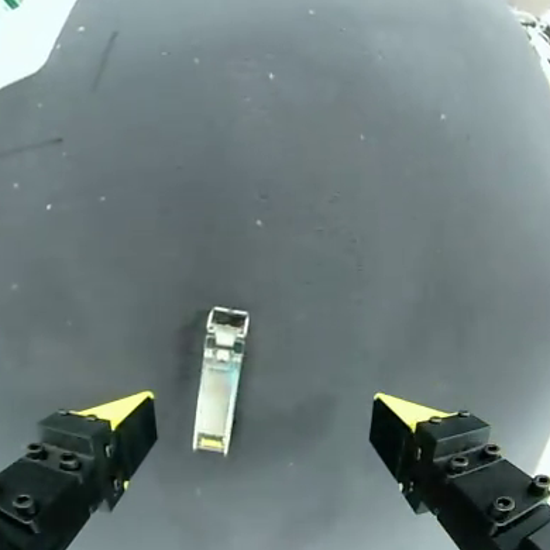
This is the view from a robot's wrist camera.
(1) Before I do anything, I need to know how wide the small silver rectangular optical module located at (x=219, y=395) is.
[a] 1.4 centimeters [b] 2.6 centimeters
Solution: [a]
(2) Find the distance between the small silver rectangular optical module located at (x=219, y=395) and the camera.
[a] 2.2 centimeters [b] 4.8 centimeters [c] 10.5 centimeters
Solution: [c]
